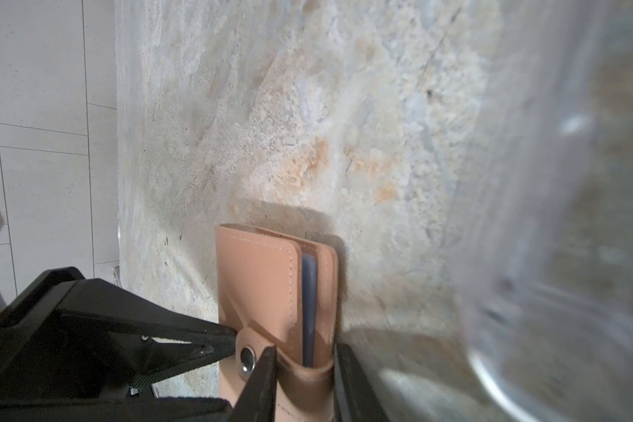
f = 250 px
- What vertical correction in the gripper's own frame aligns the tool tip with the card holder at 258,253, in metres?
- Up: 0.024 m
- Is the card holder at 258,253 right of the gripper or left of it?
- Left
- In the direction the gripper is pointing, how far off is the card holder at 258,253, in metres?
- ~0.032 m
